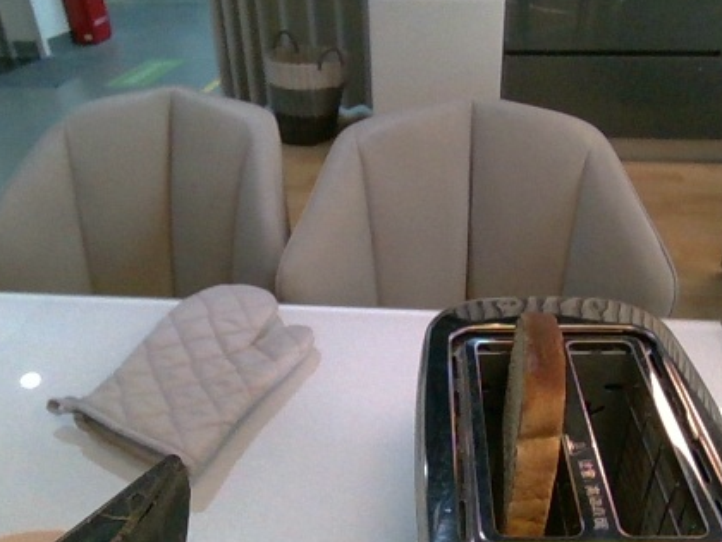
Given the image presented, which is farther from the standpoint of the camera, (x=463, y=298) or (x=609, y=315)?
(x=463, y=298)

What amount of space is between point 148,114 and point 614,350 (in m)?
0.820

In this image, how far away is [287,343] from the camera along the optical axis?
2.285 feet

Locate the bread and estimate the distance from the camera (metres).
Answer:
(533,417), 0.288 metres

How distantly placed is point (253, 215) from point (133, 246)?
231 millimetres

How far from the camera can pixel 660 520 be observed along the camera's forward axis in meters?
0.326

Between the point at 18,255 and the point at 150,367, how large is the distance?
45.7 cm

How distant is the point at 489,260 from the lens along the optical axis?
3.044 feet

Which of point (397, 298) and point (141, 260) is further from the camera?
point (141, 260)

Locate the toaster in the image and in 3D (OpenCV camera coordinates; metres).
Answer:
(592,511), at (0.099, 0.103, 0.280)

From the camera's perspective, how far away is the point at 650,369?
0.371 meters

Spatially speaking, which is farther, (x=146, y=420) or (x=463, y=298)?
(x=463, y=298)

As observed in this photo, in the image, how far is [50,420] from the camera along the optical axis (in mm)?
642

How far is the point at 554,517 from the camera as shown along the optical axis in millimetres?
311

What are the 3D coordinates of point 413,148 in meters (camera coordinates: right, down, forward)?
(0.070, -0.158, 0.911)

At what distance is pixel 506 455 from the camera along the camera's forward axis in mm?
324

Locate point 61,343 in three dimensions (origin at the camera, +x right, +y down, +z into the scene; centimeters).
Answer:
(-32.2, 7.9, 75.8)

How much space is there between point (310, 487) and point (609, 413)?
0.846ft

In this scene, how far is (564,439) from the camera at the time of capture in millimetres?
320
